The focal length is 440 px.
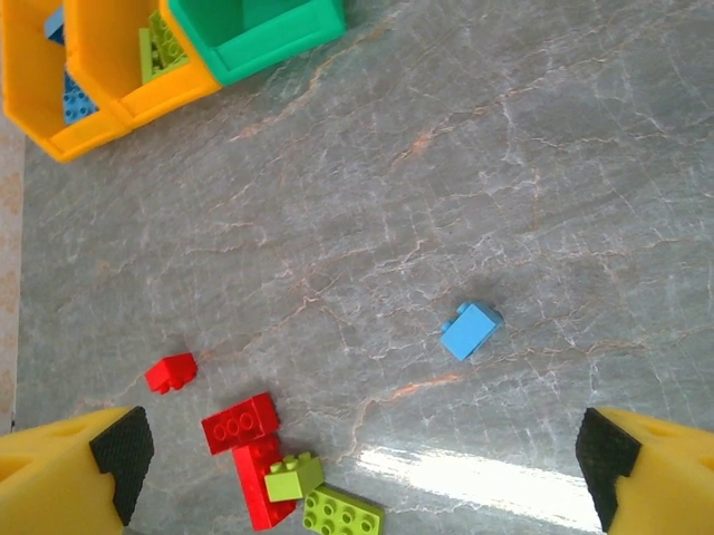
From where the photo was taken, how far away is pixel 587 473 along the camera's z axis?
0.09 meters

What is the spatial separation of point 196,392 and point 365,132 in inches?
11.15

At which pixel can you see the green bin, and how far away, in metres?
(262,50), 0.339 metres

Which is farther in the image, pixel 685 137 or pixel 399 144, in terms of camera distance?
pixel 399 144

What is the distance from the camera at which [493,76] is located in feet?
0.97

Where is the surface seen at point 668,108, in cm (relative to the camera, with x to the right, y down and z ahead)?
(17.7, -9.0, 24.9)

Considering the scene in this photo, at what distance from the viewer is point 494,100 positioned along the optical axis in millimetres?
294

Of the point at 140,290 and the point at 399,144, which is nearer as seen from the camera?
the point at 399,144

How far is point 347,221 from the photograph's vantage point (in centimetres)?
34.2

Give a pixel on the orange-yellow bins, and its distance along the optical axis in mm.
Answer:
(167,84), 376 mm

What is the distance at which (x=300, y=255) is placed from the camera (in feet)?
1.18

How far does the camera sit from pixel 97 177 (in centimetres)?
49.0

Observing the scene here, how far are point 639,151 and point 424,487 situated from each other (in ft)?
0.85

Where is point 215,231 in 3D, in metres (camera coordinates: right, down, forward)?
(-0.135, -0.030, 0.405)

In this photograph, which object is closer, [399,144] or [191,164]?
[399,144]

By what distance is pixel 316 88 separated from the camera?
360 millimetres

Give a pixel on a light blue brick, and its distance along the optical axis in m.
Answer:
(470, 330), 0.265 m

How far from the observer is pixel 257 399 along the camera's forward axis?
1.158 feet

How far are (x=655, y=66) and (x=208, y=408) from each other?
428 mm

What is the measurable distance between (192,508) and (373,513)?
198 mm
